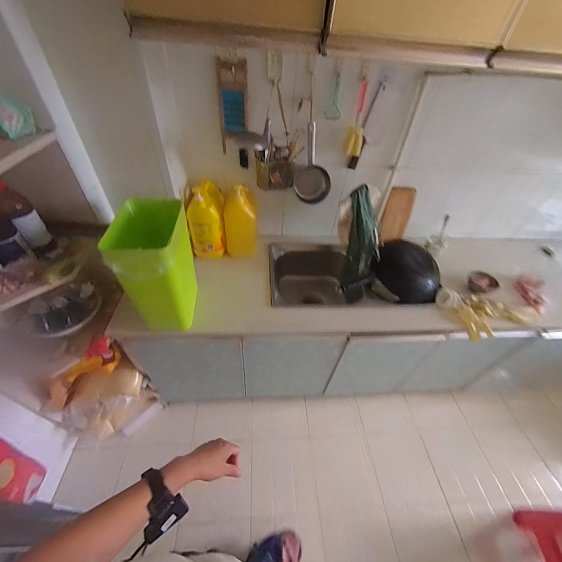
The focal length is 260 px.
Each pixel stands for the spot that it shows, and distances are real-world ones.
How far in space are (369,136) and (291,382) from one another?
3.663 ft

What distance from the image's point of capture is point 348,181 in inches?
42.73

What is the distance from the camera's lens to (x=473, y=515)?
1166 millimetres

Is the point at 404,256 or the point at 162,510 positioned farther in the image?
the point at 404,256

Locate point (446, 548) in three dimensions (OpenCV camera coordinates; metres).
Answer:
(0.711, 1.148, 1.104)

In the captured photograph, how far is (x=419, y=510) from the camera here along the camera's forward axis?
118.6cm

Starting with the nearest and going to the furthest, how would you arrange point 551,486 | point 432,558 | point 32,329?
point 32,329, point 432,558, point 551,486

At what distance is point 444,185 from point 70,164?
140.3 centimetres

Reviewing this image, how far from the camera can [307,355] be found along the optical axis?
1.096 m

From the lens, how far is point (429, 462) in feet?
4.358

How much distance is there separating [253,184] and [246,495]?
1381 millimetres

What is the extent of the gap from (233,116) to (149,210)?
470 mm

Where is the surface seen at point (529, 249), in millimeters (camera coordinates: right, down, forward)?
(1249, -156, 1295)

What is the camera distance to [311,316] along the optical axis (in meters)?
0.913

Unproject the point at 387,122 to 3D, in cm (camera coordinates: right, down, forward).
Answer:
(39.2, -58.4, 94.8)

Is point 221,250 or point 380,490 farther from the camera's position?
point 380,490

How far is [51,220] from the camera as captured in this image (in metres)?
0.770

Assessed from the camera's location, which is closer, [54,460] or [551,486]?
[54,460]

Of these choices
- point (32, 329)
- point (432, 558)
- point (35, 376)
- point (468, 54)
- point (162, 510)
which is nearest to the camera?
point (162, 510)

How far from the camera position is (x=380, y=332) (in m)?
0.980

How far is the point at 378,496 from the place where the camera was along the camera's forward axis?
1207 mm

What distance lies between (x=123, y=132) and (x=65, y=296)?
54.6 centimetres

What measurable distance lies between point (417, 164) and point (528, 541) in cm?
166.8
